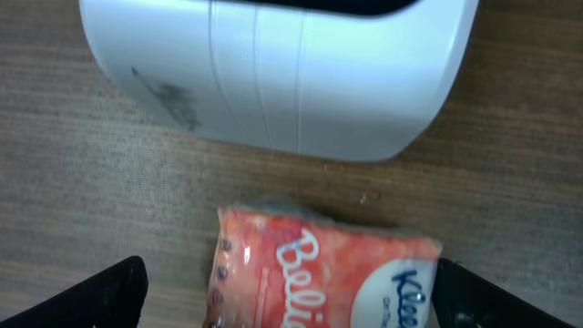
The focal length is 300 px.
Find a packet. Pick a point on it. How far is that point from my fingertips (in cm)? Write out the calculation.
Where the fingertips would meet: pixel (288, 271), depth ≈ 9.5 cm
Packet: pixel (308, 273), depth ≈ 8.7 cm
Forward = object depth - fingertip depth = 8.7 - 9.5 = -0.8 cm
Right of the fingertips ≈ 0.6 cm
Down from the fingertips ≈ -0.2 cm
Distance = √(forward² + right² + down²) = √((-0.8)² + 0.6² + (-0.2)²) = 1.0 cm
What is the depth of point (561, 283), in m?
0.113
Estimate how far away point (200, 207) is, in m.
0.124
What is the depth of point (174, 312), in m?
0.121
